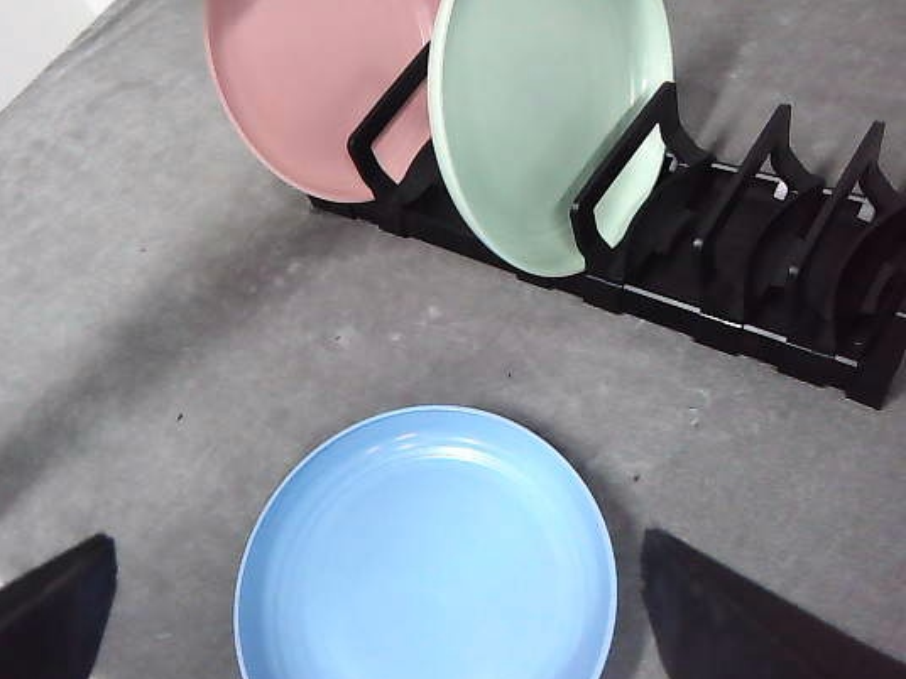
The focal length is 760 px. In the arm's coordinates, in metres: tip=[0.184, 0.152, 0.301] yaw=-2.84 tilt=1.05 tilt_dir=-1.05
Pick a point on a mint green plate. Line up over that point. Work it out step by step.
Mint green plate: pixel (546, 59)
Where the gripper would land: below the picture
Error right in the picture: about 0.045 m
Error up in the picture: about 0.353 m
Picture right, in the arm's axes = (cos(yaw), sin(yaw)) = (cos(-2.84), sin(-2.84)) = (-0.955, -0.297)
Picture up, in the arm's axes = (-sin(yaw), cos(yaw)) = (0.297, -0.955)
Move = error right * picture right + error up * picture up = 0.045 * (-0.955, -0.297) + 0.353 * (0.297, -0.955) = (0.062, -0.350) m
Target = tip + move = (0.184, 0.152) + (0.062, -0.350) = (0.246, -0.198) m
Distance to move = sqrt(0.062^2 + (-0.350)^2) = 0.355 m
Already lined up (within 0.02 m)? 0.355 >= 0.02, so no
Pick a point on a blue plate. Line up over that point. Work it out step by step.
Blue plate: pixel (426, 600)
Where the gripper would land: below the picture
Error right in the picture: about -0.071 m
Error up in the picture: about 0.093 m
Picture right, in the arm's axes = (cos(yaw), sin(yaw)) = (cos(-2.84), sin(-2.84)) = (-0.955, -0.297)
Picture up, in the arm's axes = (-sin(yaw), cos(yaw)) = (0.297, -0.955)
Move = error right * picture right + error up * picture up = -0.071 * (-0.955, -0.297) + 0.093 * (0.297, -0.955) = (0.095, -0.068) m
Target = tip + move = (0.184, 0.152) + (0.095, -0.068) = (0.279, 0.084) m
Distance to move = sqrt(0.095^2 + (-0.068)^2) = 0.117 m
Already lined up (within 0.02 m)? 0.117 >= 0.02, so no
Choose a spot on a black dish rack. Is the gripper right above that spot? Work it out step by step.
Black dish rack: pixel (791, 276)
Where the gripper would land: below the picture
Error right in the picture: about 0.129 m
Error up in the picture: about 0.201 m
Picture right, in the arm's axes = (cos(yaw), sin(yaw)) = (cos(-2.84), sin(-2.84)) = (-0.955, -0.297)
Picture up, in the arm's axes = (-sin(yaw), cos(yaw)) = (0.297, -0.955)
Move = error right * picture right + error up * picture up = 0.129 * (-0.955, -0.297) + 0.201 * (0.297, -0.955) = (-0.063, -0.230) m
Target = tip + move = (0.184, 0.152) + (-0.063, -0.230) = (0.121, -0.078) m
Distance to move = sqrt((-0.063)^2 + (-0.230)^2) = 0.238 m
Lined up (within 0.02 m)? 0.238 >= 0.02, so no
